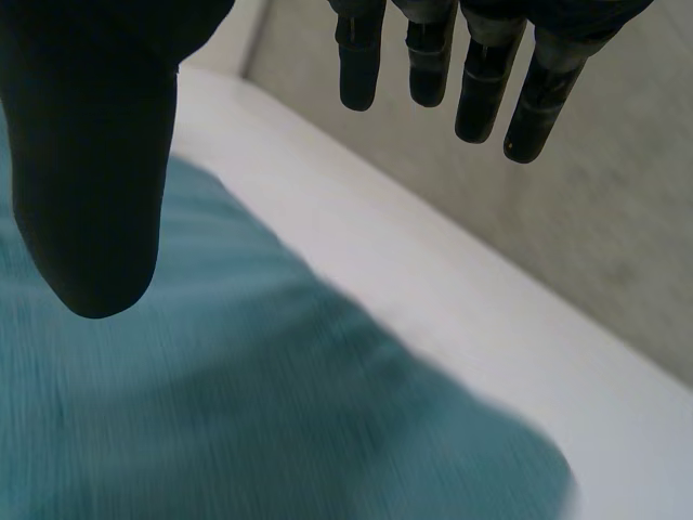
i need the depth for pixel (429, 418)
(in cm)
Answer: About 26.8 centimetres.
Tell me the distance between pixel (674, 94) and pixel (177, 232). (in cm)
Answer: About 56.7 centimetres.
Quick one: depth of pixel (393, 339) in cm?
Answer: About 32.3 centimetres.
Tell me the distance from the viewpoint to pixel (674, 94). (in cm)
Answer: About 49.4 centimetres.
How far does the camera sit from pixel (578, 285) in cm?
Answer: About 57.8 centimetres.
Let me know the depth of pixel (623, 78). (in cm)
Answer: About 52.0 centimetres.
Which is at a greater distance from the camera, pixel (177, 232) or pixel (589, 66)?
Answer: Pixel (589, 66).
